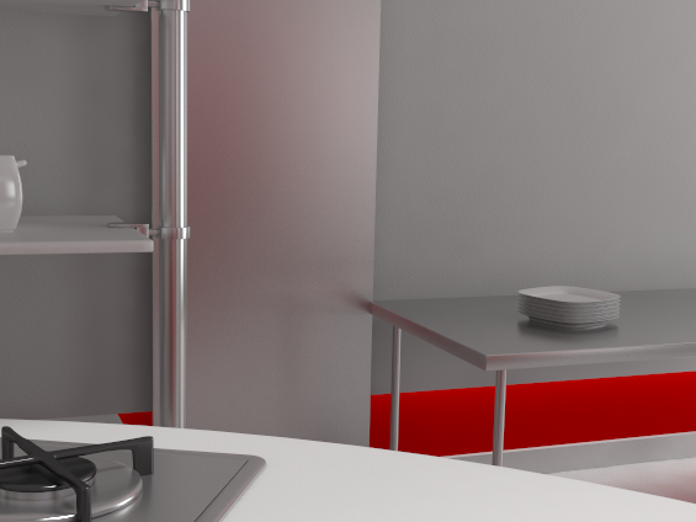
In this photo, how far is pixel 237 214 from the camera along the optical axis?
9.31 feet

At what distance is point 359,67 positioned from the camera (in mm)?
2896

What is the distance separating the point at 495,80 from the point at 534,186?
0.33 meters

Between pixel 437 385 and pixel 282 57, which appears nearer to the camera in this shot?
pixel 282 57

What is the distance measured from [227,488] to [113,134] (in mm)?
2008

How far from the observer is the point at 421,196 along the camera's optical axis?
308cm

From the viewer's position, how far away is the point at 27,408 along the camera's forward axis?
2.79m

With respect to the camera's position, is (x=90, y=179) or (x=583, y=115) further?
(x=583, y=115)

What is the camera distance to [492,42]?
3094 millimetres

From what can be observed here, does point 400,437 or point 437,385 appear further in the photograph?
point 400,437

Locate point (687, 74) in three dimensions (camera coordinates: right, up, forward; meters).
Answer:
(1.05, 0.57, 3.33)

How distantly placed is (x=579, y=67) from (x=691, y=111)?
429 millimetres

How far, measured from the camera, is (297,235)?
9.52ft

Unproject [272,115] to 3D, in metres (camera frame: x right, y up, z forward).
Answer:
(-0.19, 0.38, 2.84)

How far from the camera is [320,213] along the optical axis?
291 cm

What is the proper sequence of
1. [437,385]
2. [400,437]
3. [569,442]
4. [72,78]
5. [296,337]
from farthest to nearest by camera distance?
1. [569,442]
2. [400,437]
3. [437,385]
4. [296,337]
5. [72,78]

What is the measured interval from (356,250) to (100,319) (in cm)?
69

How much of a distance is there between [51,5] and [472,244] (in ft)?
4.39

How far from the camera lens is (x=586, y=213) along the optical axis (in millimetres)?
3275

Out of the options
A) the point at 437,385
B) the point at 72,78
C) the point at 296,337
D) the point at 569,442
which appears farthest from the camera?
the point at 569,442

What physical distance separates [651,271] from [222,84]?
1.48 metres

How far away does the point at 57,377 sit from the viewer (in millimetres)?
2808

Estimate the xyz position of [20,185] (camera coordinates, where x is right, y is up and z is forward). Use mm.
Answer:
(-684, 158, 2322)
